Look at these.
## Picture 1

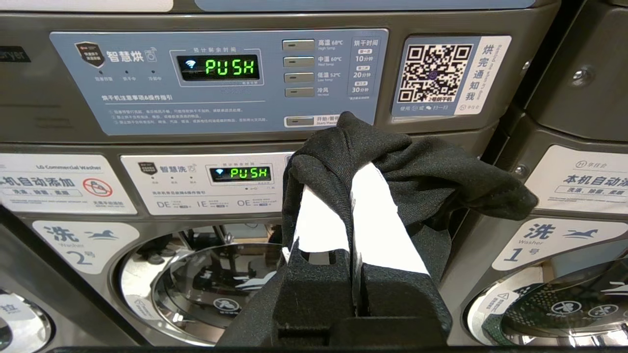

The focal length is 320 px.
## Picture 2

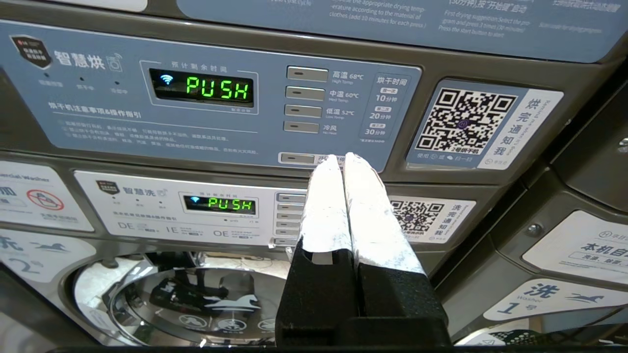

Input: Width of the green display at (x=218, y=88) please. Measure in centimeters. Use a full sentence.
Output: The width of the green display at (x=218, y=88) is 2.0 cm.
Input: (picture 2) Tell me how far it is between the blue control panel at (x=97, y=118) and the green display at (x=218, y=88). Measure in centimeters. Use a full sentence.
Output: The segment joining the blue control panel at (x=97, y=118) and the green display at (x=218, y=88) has a length of 9.8 cm.
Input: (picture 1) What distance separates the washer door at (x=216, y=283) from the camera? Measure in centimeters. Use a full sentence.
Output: The camera is separated from the washer door at (x=216, y=283) by 59.5 cm.
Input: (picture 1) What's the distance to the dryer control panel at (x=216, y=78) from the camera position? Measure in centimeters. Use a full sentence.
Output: In camera coordinates, the dryer control panel at (x=216, y=78) has a depth of 28.7 cm.
